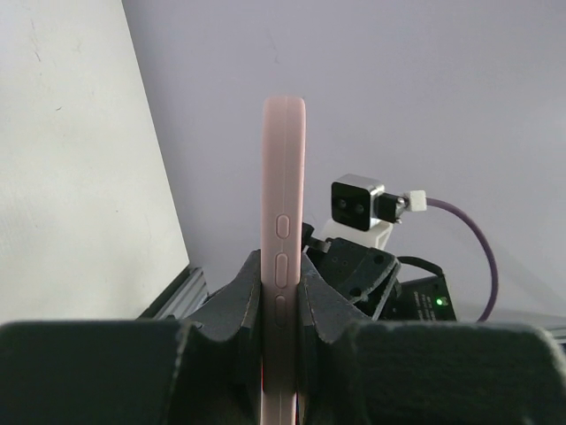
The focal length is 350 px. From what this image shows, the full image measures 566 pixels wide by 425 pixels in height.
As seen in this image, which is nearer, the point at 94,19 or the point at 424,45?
the point at 94,19

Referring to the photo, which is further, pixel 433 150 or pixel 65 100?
pixel 433 150

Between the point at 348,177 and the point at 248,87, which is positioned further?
the point at 248,87

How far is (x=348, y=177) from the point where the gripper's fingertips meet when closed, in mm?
187

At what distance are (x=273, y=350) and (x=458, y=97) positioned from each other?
770 millimetres

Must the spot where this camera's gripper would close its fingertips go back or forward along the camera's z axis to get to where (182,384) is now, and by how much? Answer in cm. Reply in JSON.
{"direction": "back", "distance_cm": 11.1}

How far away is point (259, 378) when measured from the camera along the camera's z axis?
0.323ft

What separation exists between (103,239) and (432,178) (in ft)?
2.181

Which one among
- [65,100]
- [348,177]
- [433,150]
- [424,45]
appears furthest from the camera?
[433,150]

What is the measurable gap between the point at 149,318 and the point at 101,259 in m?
0.162

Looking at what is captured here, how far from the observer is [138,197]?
0.655 meters

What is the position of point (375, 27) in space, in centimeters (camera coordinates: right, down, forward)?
(18.2, -38.5, 69.8)

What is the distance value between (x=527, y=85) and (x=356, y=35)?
365 millimetres

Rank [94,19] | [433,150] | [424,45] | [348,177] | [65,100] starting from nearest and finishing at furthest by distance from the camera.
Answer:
[348,177] < [65,100] < [94,19] < [424,45] < [433,150]

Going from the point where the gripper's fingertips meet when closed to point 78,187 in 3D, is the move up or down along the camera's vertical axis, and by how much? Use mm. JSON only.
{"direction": "up", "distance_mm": 61}

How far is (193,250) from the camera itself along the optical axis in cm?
86.8

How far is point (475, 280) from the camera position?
2.738 ft

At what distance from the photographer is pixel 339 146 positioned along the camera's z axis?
0.769 metres

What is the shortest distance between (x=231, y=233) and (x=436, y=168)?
49.7 cm

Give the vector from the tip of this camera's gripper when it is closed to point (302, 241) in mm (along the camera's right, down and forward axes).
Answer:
(16, 3, 148)

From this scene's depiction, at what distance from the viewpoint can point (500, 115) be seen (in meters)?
0.724

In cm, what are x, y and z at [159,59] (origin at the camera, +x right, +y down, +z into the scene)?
(-27.3, -34.2, 74.5)

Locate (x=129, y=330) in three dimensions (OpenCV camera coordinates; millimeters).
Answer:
(-15, 11, 34)

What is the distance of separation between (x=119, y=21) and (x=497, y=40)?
75.8 centimetres

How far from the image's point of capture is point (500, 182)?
764mm

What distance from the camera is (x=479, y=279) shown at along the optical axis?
83.3cm

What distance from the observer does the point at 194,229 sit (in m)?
0.852
